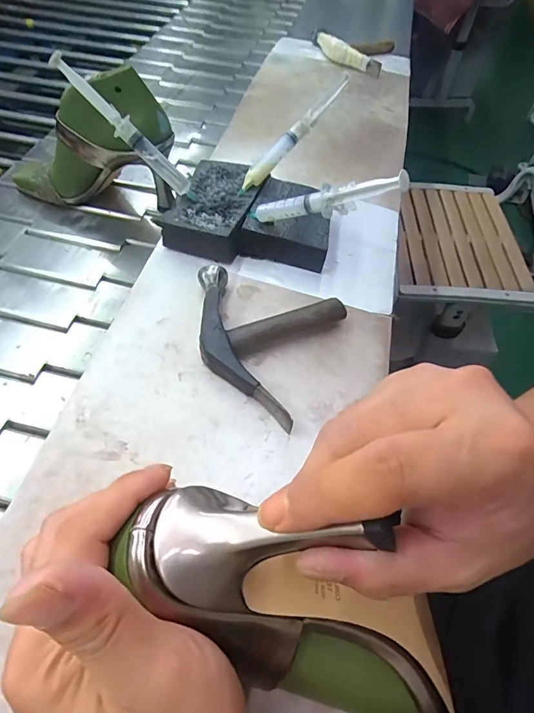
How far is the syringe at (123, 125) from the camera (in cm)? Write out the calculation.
Edge pixels: (53, 53), (192, 199)
Real size ≈ 19.6 cm
Size in the image = sqrt((192 - 53)^2 + (199 - 53)^2) = 202 px
Focal length ≈ 420 px
Distance = focal length * real size / size in the image = 420 * 19.6 / 202 = 40.8 cm
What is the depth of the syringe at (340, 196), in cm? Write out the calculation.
Edge pixels: (254, 218), (409, 180)
Real size ≈ 13.9 cm
Size in the image = sqrt((409 - 254)^2 + (218 - 180)^2) = 160 px
Distance = focal length * real size / size in the image = 420 * 13.9 / 160 = 36.5 cm
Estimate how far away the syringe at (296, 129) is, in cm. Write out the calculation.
Edge pixels: (348, 82), (238, 193)
Real size ≈ 16.6 cm
Size in the image = sqrt((348 - 238)^2 + (193 - 82)^2) = 156 px
Distance = focal length * real size / size in the image = 420 * 16.6 / 156 = 44.7 cm
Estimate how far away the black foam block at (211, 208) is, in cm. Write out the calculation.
Edge pixels: (221, 161), (191, 255)
Real size ≈ 10.7 cm
Size in the image = sqrt((221 - 191)^2 + (255 - 161)^2) = 99 px
Distance = focal length * real size / size in the image = 420 * 10.7 / 99 = 45.4 cm
